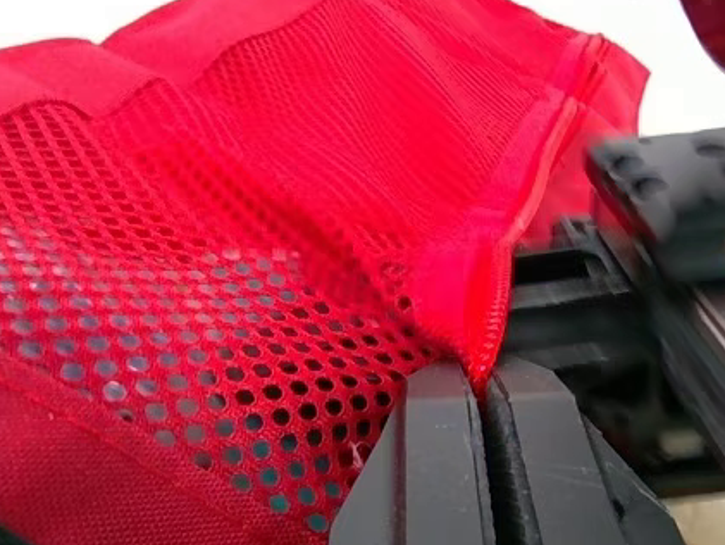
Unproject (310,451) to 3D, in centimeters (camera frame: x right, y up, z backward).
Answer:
(-0.7, -2.6, -9.7)

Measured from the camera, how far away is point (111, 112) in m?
0.152

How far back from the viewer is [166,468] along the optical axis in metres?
0.089

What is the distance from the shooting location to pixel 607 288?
0.114 m

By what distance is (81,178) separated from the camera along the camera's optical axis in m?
0.132

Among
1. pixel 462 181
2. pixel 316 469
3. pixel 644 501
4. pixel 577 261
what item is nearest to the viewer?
pixel 644 501

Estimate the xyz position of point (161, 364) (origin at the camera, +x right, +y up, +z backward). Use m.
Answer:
(-0.029, -0.013, -0.100)

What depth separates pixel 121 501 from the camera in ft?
0.283

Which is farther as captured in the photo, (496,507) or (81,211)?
(81,211)

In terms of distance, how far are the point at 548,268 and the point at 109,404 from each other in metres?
0.078

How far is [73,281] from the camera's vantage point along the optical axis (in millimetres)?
107

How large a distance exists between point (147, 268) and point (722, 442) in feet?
0.310

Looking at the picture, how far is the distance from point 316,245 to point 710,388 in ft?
0.244

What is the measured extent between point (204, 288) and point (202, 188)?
0.109ft

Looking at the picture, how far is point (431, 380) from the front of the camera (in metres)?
0.082

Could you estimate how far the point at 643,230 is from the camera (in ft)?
0.349

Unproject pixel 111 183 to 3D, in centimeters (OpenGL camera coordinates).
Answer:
(-4.8, 1.7, -13.5)

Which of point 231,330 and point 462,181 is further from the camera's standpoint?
point 462,181

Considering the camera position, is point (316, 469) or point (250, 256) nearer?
point (316, 469)

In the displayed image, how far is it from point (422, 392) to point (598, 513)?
24 millimetres

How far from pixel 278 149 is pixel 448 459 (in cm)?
10.9

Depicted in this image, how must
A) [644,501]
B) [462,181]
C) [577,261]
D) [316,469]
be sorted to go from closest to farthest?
[644,501] → [316,469] → [577,261] → [462,181]

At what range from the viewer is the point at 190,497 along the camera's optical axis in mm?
88
